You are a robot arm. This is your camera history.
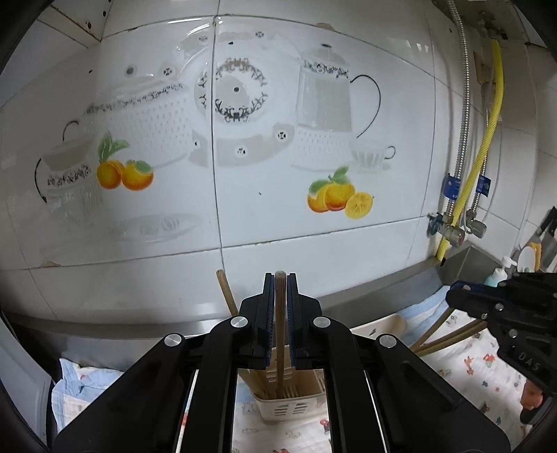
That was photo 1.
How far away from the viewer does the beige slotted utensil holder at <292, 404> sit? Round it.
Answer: The camera is 6 in from the beige slotted utensil holder at <292, 404>.
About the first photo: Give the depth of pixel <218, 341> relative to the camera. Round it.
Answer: I'd say 3 in.
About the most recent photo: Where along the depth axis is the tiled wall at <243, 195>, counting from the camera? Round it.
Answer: Its depth is about 8 in.
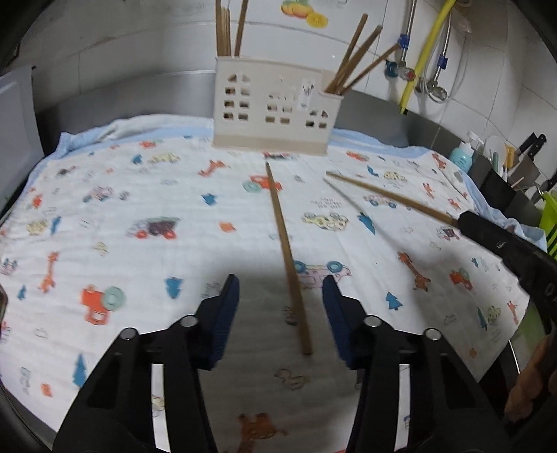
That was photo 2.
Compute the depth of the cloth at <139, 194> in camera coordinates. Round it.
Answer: That's 8 in.
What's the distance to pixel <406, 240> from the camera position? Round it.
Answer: It's roughly 9 in from the lens.
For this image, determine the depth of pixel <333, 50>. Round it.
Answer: The depth is 13 in.
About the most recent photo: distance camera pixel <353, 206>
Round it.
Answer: The camera is 10 in from pixel <353, 206>.
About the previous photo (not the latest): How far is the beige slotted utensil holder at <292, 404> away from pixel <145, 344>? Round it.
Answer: Straight line: 8 in.
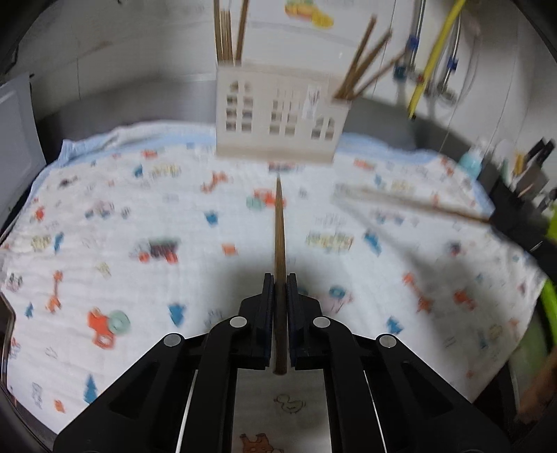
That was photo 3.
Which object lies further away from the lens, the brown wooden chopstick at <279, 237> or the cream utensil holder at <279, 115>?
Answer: My answer is the cream utensil holder.
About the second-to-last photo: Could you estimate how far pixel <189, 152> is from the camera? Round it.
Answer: The depth is 11 in.
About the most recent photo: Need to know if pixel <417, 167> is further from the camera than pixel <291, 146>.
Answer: Yes
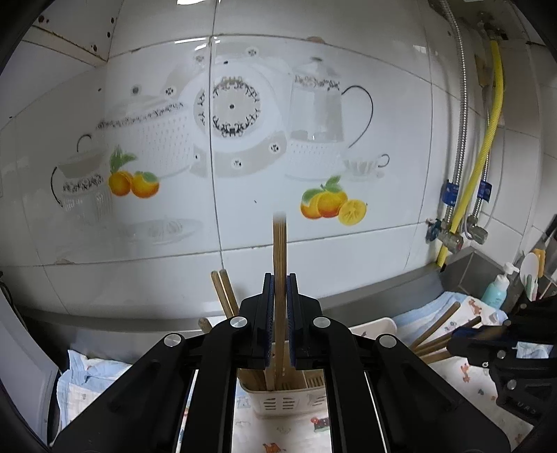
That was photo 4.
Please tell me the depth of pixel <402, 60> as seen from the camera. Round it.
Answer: It's about 8 in away.
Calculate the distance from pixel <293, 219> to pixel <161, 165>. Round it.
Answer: Around 7 in.
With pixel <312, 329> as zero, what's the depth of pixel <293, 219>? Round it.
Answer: It's 7 in farther away.
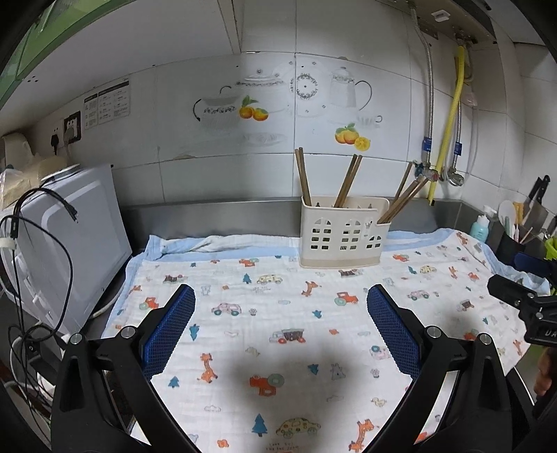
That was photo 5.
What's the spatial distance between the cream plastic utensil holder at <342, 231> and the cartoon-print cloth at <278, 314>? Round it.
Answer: Just about 8 in.
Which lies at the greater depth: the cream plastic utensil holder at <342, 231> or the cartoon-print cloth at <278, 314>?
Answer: The cream plastic utensil holder lies farther out.
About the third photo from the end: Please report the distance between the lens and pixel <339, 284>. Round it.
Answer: I'd estimate 7 in.
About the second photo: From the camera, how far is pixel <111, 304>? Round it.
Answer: Around 5 in.
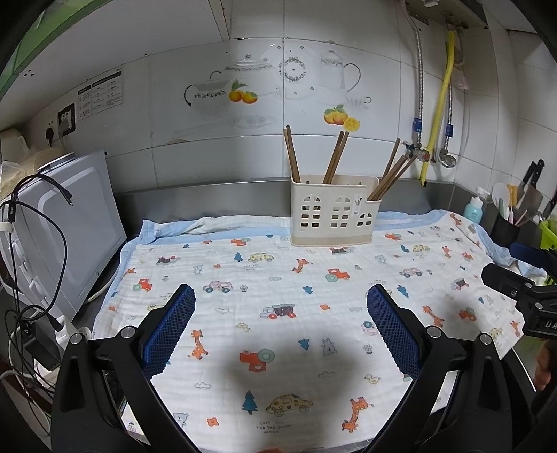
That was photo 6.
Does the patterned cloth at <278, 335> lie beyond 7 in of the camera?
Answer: Yes
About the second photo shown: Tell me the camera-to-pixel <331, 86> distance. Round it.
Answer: Looks like 10 in.
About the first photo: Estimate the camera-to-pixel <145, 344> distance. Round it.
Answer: Somewhere near 9 in.
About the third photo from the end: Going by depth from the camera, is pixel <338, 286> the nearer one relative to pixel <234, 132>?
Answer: No
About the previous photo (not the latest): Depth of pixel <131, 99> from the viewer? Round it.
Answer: Somewhere near 14 in.
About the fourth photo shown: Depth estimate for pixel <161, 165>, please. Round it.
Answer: About 8 in.
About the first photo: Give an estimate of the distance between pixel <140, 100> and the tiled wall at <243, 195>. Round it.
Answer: Around 6 in.
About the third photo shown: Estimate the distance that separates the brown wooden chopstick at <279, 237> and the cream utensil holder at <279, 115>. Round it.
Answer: 7 in or so.
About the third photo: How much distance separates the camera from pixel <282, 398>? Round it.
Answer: About 4 in.
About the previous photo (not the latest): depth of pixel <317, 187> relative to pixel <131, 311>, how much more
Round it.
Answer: The gap is 9 in.
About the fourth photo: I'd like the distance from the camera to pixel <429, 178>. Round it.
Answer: It's 12 in away.
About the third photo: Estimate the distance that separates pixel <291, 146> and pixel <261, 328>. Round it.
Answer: Roughly 11 in in a straight line.
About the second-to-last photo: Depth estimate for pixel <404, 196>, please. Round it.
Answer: The camera is 14 in from pixel <404, 196>.
